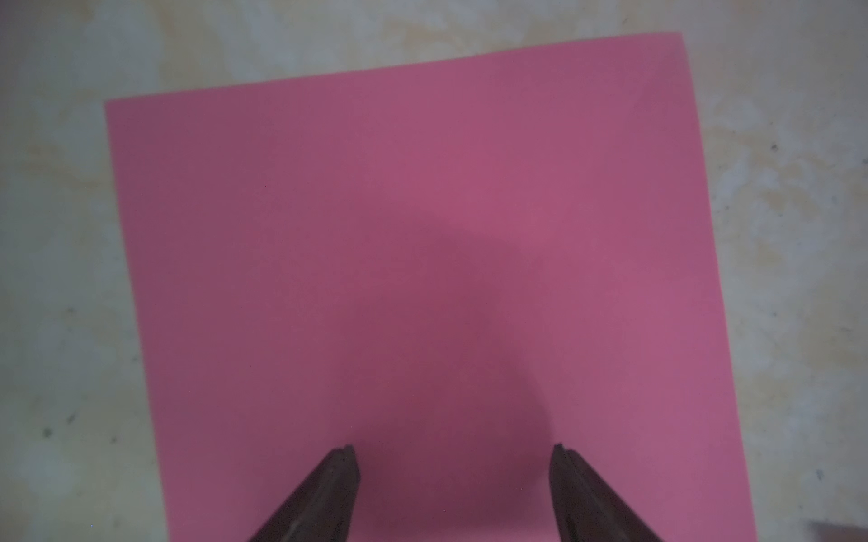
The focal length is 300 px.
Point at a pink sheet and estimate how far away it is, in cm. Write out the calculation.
Location: (423, 264)
Edges: (144, 357), (719, 284)
Apparent size = √((719 − 144)² + (357 − 284)²) = 580 px
Real size ≈ 18.1 cm
Depth = focal length × real size / apparent size = 300 × 18.1 / 580 = 9.4 cm
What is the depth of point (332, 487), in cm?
7.6
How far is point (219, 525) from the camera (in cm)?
9.0
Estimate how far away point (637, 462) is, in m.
0.097
